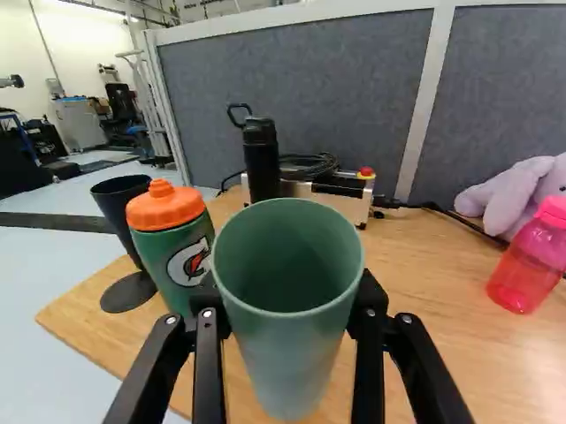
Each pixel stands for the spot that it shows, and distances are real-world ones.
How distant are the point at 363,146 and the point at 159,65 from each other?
0.714 metres

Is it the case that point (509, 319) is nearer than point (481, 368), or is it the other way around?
point (481, 368)

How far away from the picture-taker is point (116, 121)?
4.674 m

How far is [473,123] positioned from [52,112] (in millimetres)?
6790

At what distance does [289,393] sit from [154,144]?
3.514 meters

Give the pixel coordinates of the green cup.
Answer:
(287, 354)

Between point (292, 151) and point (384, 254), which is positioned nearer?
point (384, 254)

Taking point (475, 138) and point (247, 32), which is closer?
point (475, 138)

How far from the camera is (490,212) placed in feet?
1.375

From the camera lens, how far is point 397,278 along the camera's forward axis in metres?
0.368

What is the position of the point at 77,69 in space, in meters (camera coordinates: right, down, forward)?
(-4.527, -3.204, 4.254)

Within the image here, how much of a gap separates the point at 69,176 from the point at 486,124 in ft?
15.298

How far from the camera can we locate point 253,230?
13.3 centimetres

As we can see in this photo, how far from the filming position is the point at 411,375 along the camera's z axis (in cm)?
10.3

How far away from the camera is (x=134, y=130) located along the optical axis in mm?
3054

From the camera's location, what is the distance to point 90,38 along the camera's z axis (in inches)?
167.95

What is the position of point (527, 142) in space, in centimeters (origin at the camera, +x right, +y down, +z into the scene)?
(56.1, -18.6, 48.4)

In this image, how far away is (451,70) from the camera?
47.1 centimetres
